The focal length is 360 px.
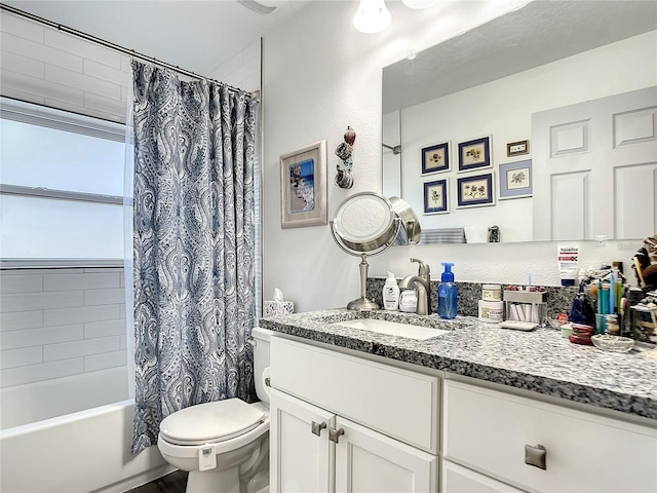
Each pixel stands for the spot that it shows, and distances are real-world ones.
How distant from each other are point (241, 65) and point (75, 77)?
1057 mm

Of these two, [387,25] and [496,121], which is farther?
[387,25]

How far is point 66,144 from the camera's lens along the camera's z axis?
2.35m

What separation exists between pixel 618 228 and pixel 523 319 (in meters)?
0.37

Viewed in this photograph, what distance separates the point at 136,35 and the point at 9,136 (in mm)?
952

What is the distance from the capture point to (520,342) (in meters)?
0.90

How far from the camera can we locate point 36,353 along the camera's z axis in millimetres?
2197

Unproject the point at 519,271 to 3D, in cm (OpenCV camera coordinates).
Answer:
(64, 8, 120)

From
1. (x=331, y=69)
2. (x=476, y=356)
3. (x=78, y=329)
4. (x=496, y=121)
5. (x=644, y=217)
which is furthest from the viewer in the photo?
(x=78, y=329)

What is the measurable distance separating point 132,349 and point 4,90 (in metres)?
1.72

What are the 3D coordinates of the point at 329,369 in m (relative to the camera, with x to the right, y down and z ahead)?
(0.00, 0.36, 1.05)

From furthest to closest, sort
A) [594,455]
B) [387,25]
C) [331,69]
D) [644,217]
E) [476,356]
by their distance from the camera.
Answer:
[331,69] > [387,25] > [644,217] > [476,356] > [594,455]

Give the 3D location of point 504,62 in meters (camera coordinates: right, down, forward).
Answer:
(0.61, -0.64, 1.25)

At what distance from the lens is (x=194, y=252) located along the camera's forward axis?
1831mm

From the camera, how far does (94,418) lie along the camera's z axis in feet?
5.12

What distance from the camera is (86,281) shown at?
2385 millimetres

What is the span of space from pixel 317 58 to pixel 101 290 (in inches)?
80.2

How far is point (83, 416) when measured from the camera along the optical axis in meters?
1.54

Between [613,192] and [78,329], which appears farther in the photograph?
[78,329]

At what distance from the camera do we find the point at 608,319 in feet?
2.89

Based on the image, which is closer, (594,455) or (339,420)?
(594,455)

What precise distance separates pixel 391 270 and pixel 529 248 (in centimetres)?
54

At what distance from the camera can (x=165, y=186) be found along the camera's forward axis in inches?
67.7
